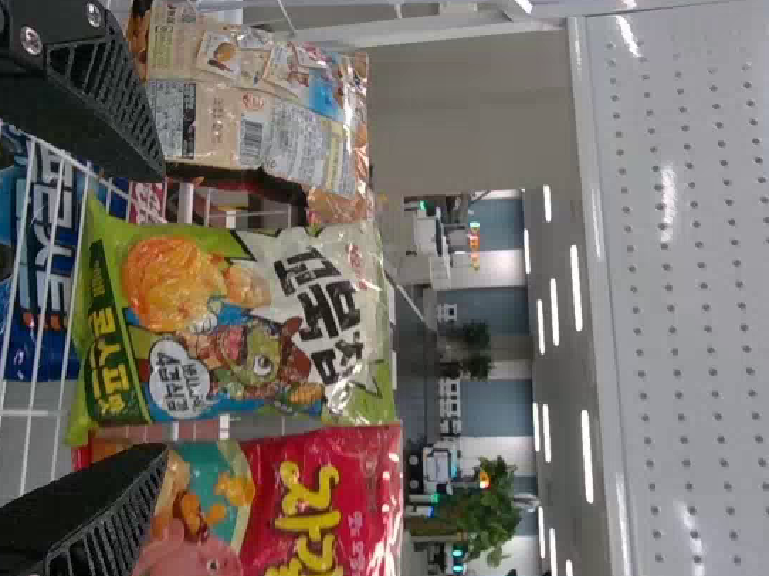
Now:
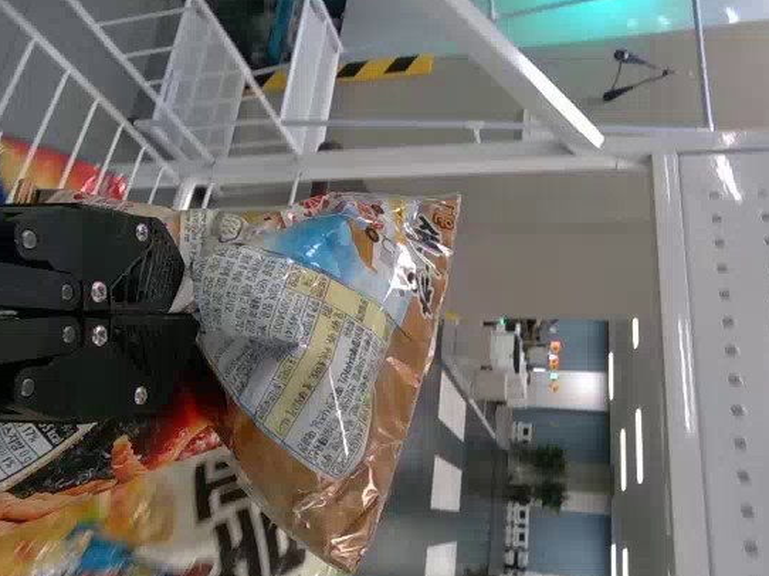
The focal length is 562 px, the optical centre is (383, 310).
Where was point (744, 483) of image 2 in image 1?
[628, 233]
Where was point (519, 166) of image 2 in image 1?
[471, 32]
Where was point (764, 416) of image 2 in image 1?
[640, 192]
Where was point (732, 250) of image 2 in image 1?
[621, 85]
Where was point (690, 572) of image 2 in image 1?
[598, 288]
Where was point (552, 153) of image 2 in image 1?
[495, 21]
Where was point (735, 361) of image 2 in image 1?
[623, 159]
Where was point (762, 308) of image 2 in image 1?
[640, 123]
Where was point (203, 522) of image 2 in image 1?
[289, 294]
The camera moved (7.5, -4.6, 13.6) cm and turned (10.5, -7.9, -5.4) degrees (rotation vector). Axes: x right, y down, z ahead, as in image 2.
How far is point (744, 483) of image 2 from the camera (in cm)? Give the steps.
In image 1: (628, 233)
Lens distortion: small
Corrected for the turn = (628, 233) rotated by (-10.5, 7.9, 5.4) degrees = (727, 363)
Shift in y = 363 - 483 = -120 px
Pixels from centre = 363 - 310 = 53 px
Depth = (focal length * move down - pixels from centre * move ahead) / shift = (562 * (-4.6) - 53 * 13.6) / (-120) = (-2585.2 - 720.8) / (-120) = -3306 / (-120) = 27.6 cm
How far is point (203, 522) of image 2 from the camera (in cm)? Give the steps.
In image 1: (289, 294)
Lens distortion: small
Corrected for the turn = (289, 294) rotated by (-10.5, 7.9, 5.4) degrees = (364, 392)
Shift in x = 364 - 203 = 161 px
Pixels from centre = 364 - 383 = -19 px
Depth = (focal length * move right - pixels from centre * move ahead) / shift = (562 * 7.5 - (-19) * 13.6) / 161 = (4215 - (-258.4)) / 161 = 4473.4 / 161 = 27.8 cm
